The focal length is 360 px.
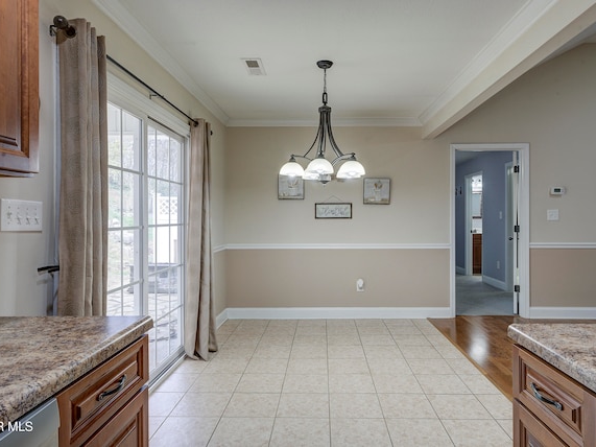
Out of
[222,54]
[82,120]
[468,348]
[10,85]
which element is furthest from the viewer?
[468,348]

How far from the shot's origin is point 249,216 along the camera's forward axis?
4556 millimetres

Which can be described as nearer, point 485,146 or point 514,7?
point 514,7

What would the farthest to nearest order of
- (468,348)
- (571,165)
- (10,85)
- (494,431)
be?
(571,165), (468,348), (494,431), (10,85)

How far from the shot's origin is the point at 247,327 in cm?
419

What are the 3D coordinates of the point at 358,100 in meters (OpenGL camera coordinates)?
(0.65, 1.31, -3.78)

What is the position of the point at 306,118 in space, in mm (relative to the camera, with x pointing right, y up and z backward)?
(109, 1292, -4394)

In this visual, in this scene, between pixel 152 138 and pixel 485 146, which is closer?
pixel 152 138

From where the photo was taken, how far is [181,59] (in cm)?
282

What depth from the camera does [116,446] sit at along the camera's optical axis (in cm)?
108

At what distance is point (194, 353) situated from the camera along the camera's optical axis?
10.7ft

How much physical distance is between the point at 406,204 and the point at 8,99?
13.2 ft

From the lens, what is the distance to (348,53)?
8.84 ft

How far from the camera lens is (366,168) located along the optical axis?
176 inches

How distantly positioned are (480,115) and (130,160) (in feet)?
12.9

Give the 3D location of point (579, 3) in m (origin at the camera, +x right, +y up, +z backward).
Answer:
(1.36, 1.06, -1.67)

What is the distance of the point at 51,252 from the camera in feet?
5.27

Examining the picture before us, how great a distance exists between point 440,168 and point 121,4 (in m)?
3.69

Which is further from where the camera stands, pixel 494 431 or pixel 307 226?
pixel 307 226

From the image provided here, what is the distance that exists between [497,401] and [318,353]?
59.0 inches

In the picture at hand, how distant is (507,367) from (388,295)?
1.69m

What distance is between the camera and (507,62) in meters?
2.36

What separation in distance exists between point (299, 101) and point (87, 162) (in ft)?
8.56
